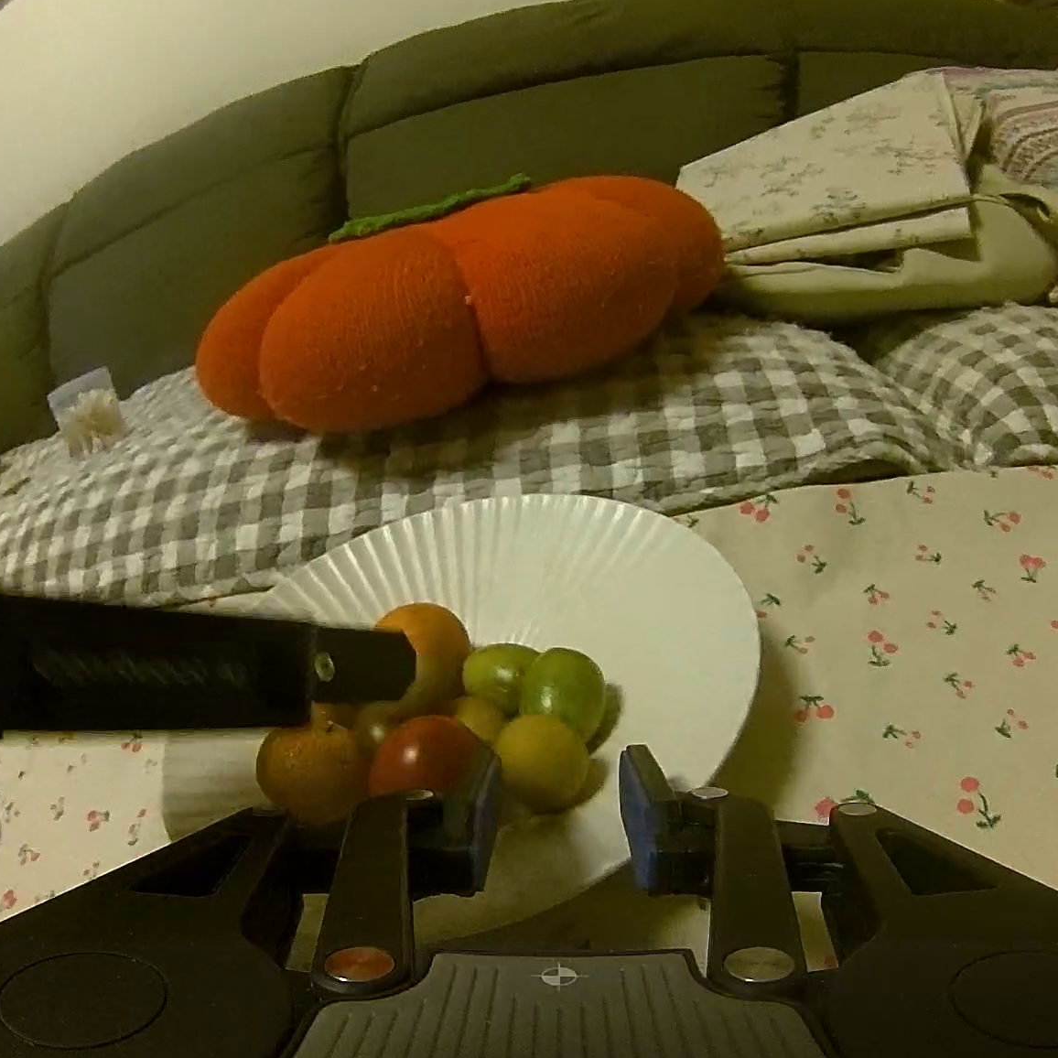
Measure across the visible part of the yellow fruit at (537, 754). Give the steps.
Actual size ≈ 3.0 cm
Edges: (512, 721), (575, 804)
Apparent size = √((575 − 512)² + (804 − 721)²) = 104 px
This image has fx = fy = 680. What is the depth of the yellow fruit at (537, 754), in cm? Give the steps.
Depth = focal length × actual size ÷ apparent size = 680 × 3.0 ÷ 104 = 19.6 cm
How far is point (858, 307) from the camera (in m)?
0.434
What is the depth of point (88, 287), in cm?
79.8
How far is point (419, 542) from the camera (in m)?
0.300
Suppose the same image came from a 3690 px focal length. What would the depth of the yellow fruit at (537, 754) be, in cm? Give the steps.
Depth = focal length × actual size ÷ apparent size = 3690 × 3.0 ÷ 104 = 106.4 cm
